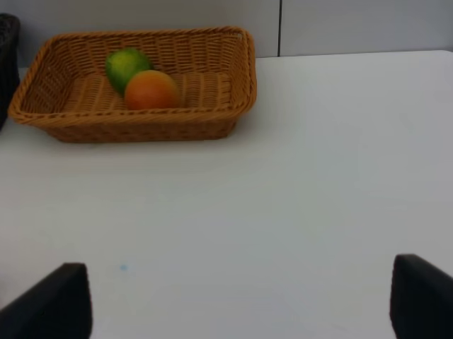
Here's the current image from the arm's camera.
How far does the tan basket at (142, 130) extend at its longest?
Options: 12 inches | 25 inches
12 inches
